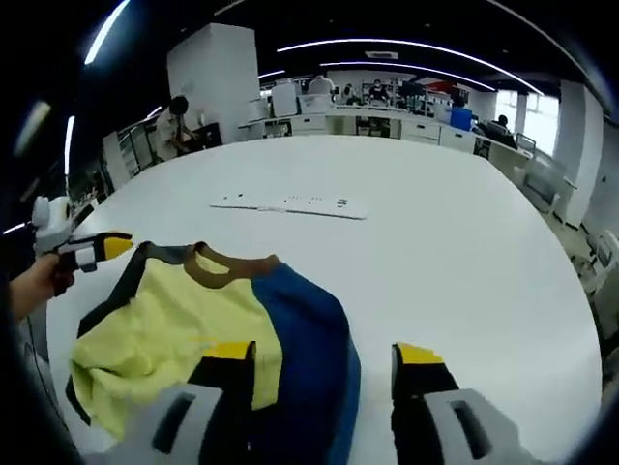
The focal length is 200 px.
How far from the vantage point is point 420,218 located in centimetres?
27.5

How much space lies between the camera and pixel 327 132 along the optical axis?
189.9 centimetres

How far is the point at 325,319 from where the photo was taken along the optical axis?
0.500 feet

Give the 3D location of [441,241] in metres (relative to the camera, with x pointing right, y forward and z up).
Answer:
(0.159, 0.233, 0.010)

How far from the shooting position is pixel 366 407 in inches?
4.35

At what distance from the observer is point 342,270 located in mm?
212

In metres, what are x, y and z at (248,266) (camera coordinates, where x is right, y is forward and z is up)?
(-0.079, 0.215, -0.019)

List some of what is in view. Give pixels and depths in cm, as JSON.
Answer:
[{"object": "flat white strip", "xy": [291, 203], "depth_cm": 32.7}, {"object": "garment", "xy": [214, 310], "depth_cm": 17.5}]

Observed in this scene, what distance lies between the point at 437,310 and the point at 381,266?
7.6 centimetres

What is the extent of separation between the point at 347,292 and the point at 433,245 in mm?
130

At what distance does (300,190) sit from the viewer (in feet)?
1.198

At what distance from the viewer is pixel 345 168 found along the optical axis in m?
0.440

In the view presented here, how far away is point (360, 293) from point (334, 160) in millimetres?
404

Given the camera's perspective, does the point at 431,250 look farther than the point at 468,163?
No

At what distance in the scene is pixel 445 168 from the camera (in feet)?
1.461

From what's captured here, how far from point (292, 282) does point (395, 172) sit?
14.04 inches

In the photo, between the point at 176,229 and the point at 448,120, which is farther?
the point at 448,120

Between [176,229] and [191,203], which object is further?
[191,203]
